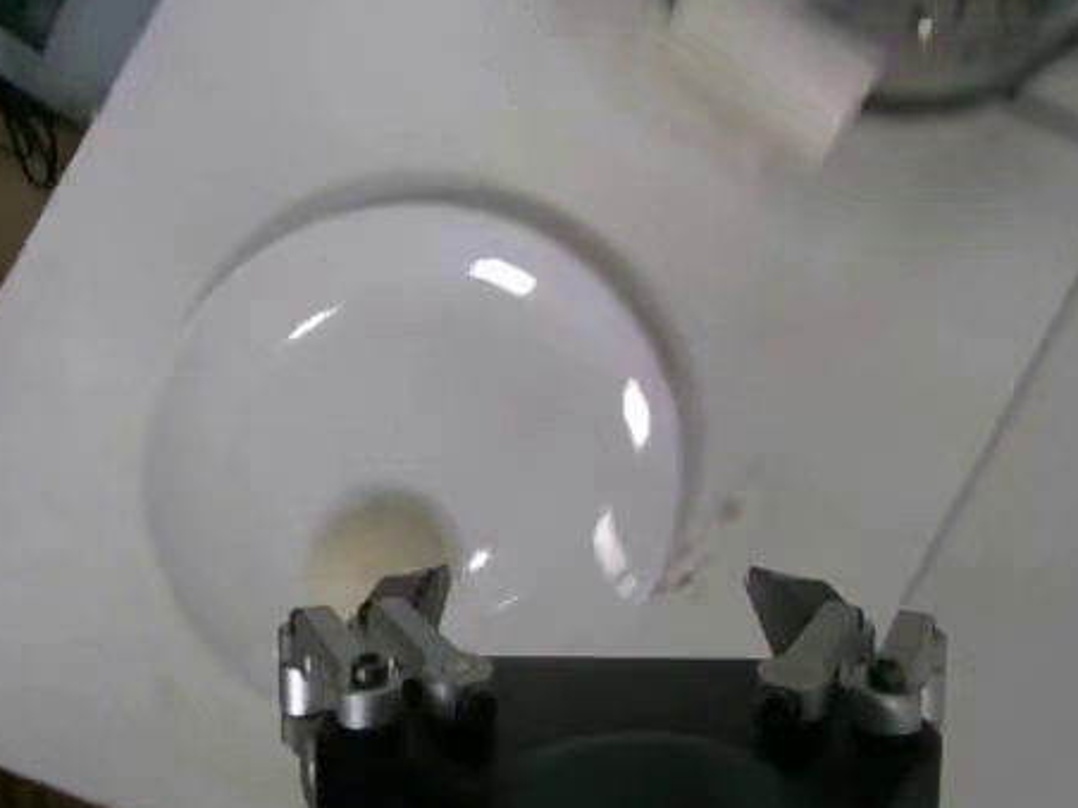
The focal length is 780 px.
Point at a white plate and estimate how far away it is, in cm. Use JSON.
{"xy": [420, 415], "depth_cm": 48.0}
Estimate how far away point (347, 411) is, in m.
0.471
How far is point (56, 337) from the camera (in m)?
0.445
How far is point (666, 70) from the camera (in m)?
0.487
